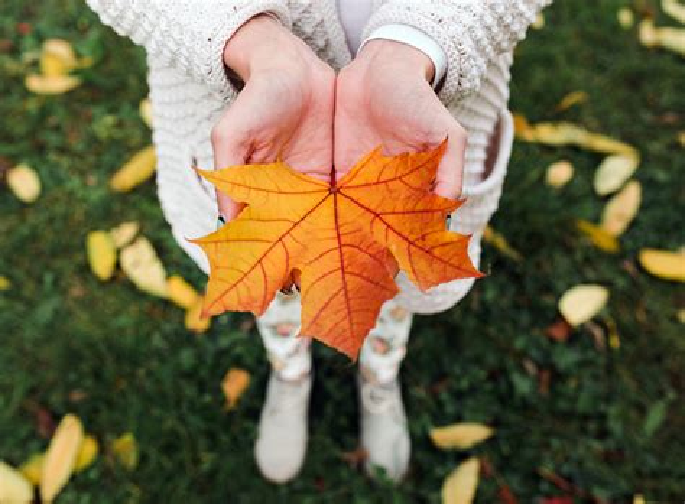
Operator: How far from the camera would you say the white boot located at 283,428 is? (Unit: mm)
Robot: 2164 millimeters
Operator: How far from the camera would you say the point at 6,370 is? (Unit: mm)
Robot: 2314 millimeters
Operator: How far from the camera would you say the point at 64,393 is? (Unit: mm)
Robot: 2294 millimeters
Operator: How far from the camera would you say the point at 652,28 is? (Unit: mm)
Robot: 2934 millimeters
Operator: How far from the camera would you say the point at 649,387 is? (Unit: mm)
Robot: 2316 millimeters
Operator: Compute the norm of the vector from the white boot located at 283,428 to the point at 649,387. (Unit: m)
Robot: 0.801 meters
